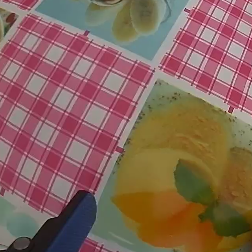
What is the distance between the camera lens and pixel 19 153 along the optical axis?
156mm

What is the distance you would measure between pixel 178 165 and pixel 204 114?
0.04 m

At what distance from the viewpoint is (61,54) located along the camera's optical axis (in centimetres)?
17.1

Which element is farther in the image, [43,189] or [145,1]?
[145,1]

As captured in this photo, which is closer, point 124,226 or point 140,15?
point 124,226

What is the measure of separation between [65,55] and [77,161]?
0.08m

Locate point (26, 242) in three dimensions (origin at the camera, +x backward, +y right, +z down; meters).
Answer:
(-0.075, -0.039, 0.040)

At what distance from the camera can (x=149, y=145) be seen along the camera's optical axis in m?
0.16

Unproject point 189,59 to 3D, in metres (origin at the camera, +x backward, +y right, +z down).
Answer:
(-0.170, 0.046, -0.050)

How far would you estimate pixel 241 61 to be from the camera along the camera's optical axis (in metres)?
0.17

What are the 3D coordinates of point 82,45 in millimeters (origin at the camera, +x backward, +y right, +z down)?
(-172, -35, -59)

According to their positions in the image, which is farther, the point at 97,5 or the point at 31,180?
the point at 97,5

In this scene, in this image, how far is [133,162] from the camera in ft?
0.51

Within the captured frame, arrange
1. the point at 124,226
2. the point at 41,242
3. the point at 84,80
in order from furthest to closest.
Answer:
the point at 84,80
the point at 124,226
the point at 41,242

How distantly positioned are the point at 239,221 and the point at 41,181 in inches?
5.44

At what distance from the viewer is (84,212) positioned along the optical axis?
0.10m

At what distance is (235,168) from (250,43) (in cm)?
10.6

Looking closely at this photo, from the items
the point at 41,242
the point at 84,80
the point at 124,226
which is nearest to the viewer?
the point at 41,242

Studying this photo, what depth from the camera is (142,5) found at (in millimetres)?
180

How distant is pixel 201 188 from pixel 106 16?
0.481ft

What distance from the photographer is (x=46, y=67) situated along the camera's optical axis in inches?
6.65

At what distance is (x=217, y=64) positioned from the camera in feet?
0.56

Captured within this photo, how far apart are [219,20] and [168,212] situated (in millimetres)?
156
